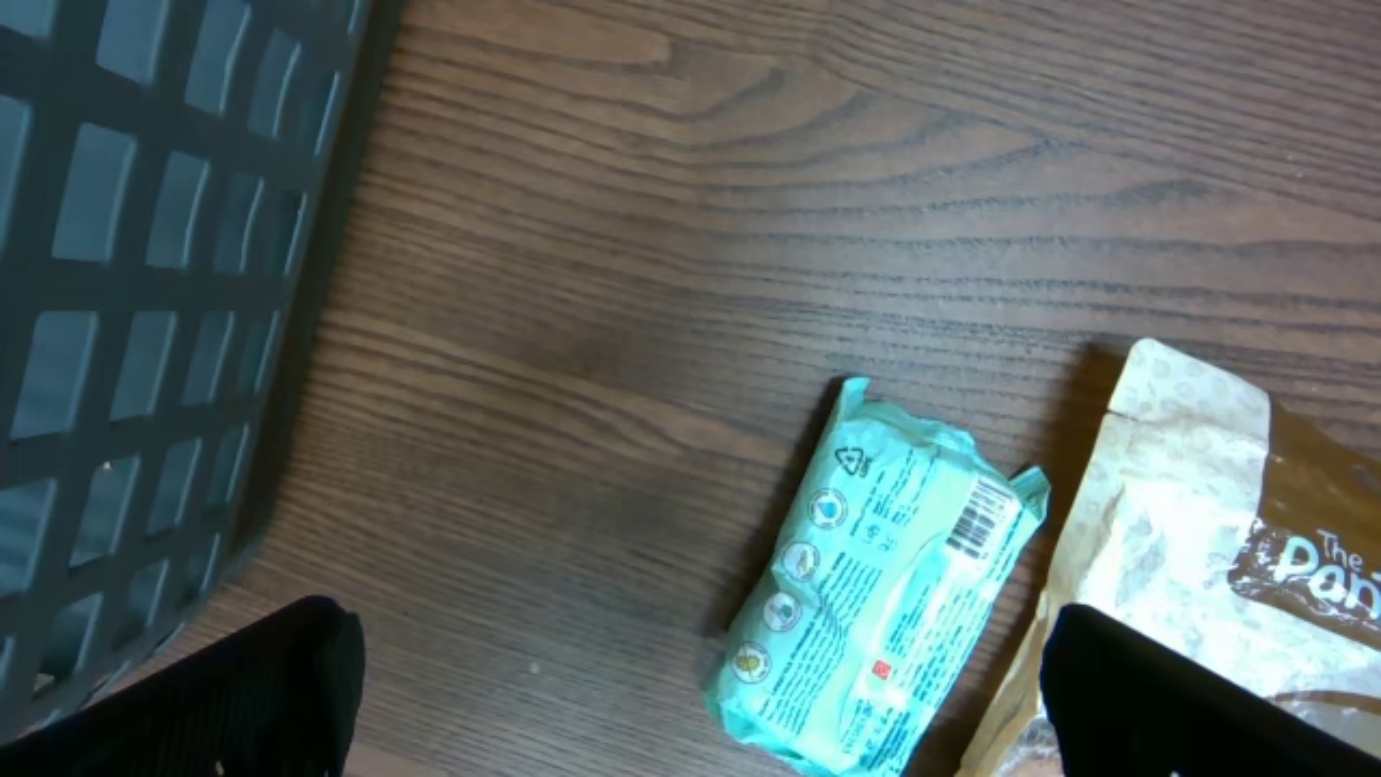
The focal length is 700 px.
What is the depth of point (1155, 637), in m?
0.211
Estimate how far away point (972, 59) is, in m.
0.235
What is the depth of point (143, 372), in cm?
16.0
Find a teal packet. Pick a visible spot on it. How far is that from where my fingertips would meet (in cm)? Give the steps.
Where the fingertips would meet: at (686, 638), depth ~ 9.5 cm
Teal packet: at (855, 629), depth ~ 22.8 cm
Forward = object depth - fingertip depth = 22.8 - 9.5 = 13.3 cm
Right of the fingertips ~ 5.4 cm
Down from the fingertips ~ 4.4 cm
Total distance = sqrt(forward**2 + right**2 + down**2) = sqrt(13.3**2 + 5.4**2 + 4.4**2) = 15.0 cm
